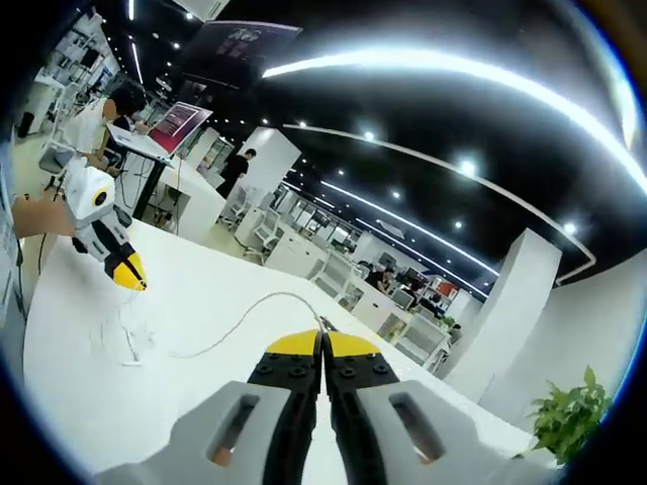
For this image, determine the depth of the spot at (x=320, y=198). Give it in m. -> Roughly 4.971 m.
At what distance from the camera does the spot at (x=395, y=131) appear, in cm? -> Close to 278.6 cm.
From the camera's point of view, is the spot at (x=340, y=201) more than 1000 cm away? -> no
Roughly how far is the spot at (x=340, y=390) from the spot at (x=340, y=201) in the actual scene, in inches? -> It's about 193.9 in.
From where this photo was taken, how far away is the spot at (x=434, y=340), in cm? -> That's 176.9 cm.
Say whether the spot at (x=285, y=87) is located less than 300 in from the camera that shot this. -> yes
